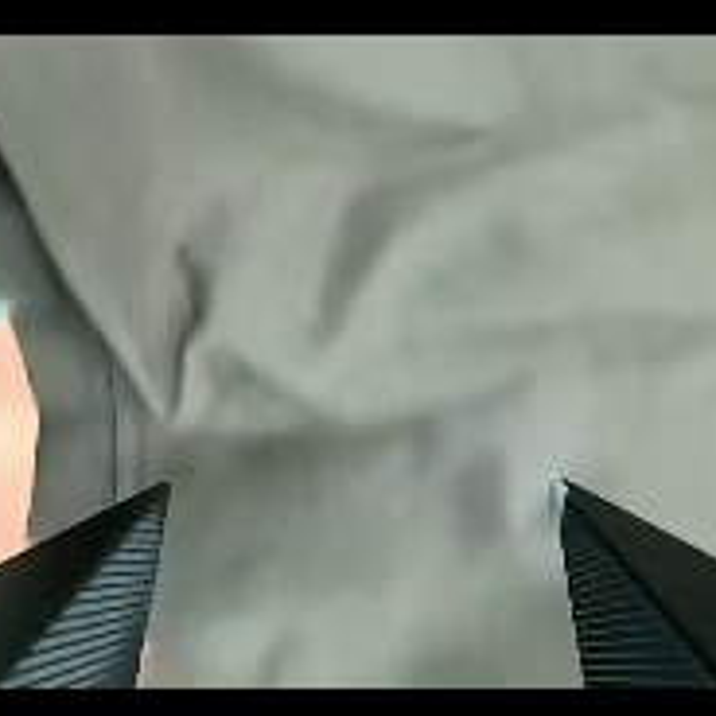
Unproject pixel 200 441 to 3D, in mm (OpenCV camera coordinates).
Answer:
(-42, 22, 249)

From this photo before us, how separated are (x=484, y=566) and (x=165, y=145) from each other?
0.468 ft

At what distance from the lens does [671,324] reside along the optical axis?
0.243 meters

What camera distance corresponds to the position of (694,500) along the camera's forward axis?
0.845 feet

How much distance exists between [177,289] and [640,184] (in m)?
0.117

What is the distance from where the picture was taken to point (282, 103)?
0.718 ft

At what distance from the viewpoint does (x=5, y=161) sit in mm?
220

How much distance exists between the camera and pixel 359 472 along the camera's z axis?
0.254m

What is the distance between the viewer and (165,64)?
214 mm

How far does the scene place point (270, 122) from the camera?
22.0 cm

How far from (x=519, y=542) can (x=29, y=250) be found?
0.152m

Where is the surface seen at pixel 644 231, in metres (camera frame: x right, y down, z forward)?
(0.071, -0.032, 0.234)

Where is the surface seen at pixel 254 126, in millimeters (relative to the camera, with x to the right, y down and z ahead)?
(-24, -54, 220)

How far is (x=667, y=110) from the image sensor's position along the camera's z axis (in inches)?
8.82

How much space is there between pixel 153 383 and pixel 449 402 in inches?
3.05

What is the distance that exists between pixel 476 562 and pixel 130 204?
0.443ft

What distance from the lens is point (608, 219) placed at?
23.3cm

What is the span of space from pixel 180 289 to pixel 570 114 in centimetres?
10.4
